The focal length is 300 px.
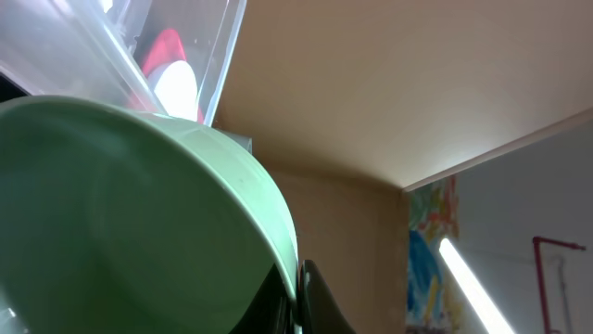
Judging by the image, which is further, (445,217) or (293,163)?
(445,217)

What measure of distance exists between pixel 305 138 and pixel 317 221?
0.474 m

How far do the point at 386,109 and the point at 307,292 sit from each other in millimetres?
691

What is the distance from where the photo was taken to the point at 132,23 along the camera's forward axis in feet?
0.930

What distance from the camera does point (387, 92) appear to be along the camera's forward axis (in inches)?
25.26

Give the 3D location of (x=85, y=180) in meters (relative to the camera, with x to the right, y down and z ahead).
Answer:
(-0.083, 0.005, 0.117)

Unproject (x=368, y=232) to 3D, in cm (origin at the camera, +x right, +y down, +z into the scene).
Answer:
(30.2, 27.3, 127.8)

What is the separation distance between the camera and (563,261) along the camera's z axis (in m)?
1.218

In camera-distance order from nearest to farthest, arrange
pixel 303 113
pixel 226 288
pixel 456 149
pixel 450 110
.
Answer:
pixel 226 288
pixel 450 110
pixel 303 113
pixel 456 149

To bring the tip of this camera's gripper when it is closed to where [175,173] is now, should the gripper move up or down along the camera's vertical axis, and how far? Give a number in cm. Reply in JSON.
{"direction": "up", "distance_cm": 3.1}

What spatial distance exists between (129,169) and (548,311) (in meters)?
1.769

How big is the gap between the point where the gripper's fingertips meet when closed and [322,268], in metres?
1.168

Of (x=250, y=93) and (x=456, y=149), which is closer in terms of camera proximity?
(x=250, y=93)

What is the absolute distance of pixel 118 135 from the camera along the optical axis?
0.366 feet

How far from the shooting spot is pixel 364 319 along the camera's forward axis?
3.819 ft

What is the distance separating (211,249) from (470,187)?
1.681m

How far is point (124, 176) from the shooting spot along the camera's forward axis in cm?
12.4

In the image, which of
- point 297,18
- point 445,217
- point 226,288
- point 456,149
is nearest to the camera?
point 226,288

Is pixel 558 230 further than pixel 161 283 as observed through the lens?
Yes

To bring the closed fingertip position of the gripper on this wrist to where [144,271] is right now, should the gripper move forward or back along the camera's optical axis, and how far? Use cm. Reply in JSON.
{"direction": "forward", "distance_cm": 4.0}

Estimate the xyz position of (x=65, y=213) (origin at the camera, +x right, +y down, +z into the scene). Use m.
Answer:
(-0.090, 0.018, 0.115)

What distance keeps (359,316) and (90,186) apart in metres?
1.234

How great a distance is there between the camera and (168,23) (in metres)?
0.354

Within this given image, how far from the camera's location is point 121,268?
0.434ft

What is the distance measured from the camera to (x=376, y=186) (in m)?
1.256

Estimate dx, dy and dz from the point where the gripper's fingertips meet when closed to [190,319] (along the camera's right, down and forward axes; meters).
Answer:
(-0.048, 0.036, 0.042)

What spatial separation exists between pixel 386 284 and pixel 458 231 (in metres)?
0.675
